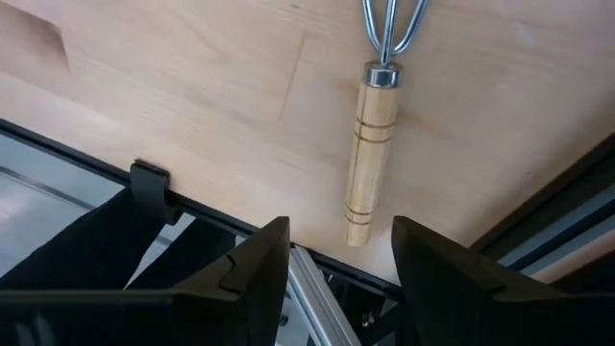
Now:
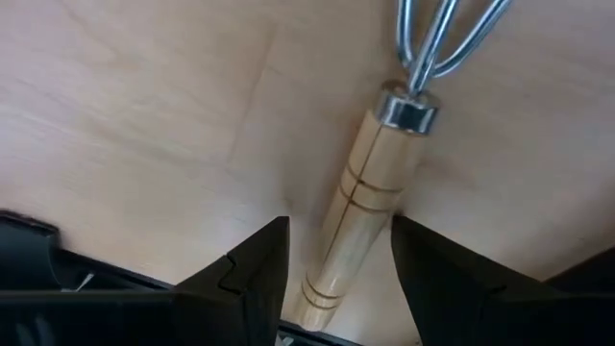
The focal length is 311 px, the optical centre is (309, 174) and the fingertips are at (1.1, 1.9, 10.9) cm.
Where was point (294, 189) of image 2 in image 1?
[327, 142]
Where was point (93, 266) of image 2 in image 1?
[187, 205]
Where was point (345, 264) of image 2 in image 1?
[367, 187]
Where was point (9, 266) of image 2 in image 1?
[137, 201]
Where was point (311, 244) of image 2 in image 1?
[343, 181]
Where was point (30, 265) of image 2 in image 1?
[150, 200]
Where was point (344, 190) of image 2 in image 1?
[356, 132]
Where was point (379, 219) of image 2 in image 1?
[380, 148]
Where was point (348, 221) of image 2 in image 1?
[361, 153]
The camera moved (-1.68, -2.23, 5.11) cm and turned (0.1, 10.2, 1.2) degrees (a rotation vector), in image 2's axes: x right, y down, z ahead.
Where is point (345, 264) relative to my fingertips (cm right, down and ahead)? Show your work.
Same point in image 1: (367, 187)
Lens distortion: small
Corrected for the turn = (367, 187) rotated by (-0.1, -10.2, -1.2) degrees = (311, 187)
Disparity in y = 187 - 264 = -77 px
Pixels from centre = 187 - 174 = 13 px
Depth = (focal length * move down - pixels from centre * move ahead) / disparity = (311 * (-2.23) - 13 * 5.11) / (-77) = (-693.53 - 66.43) / (-77) = -759.96 / (-77) = 9.9 cm
Right of the camera = (x - centre x) * depth / focal length = (345 - 309) * 9.9 / 311 = 1.1 cm
Down from the camera = (y - centre y) * depth / focal length = (264 - 174) * 9.9 / 311 = 2.9 cm
Offset = (right, down, depth) - fingertips = (1.1, 2.9, 9.9) - (1.1, 1.9, 10.9) = (0.0, 1.0, -1.0) cm
Would closing now pinch that exact spot? yes
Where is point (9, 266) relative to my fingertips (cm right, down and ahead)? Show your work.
Same point in image 1: (137, 201)
Lens distortion: small
Corrected for the turn = (137, 201) rotated by (-0.1, -10.2, -1.2) degrees = (57, 210)
Disparity in y = 210 - 266 = -56 px
Pixels from centre = 210 - 174 = 36 px
Depth = (focal length * move down - pixels from centre * move ahead) / disparity = (311 * (-2.23) - 36 * 5.11) / (-56) = (-693.53 - 183.96) / (-56) = -877.49 / (-56) = 15.7 cm
Right of the camera: about -15.4 cm
Down from the camera: about 4.7 cm
Offset = (right, down, depth) - fingertips = (-15.4, 4.7, 15.7) - (1.1, 1.9, 10.9) = (-16.5, 2.8, 4.8) cm
Would closing now pinch that exact spot? no
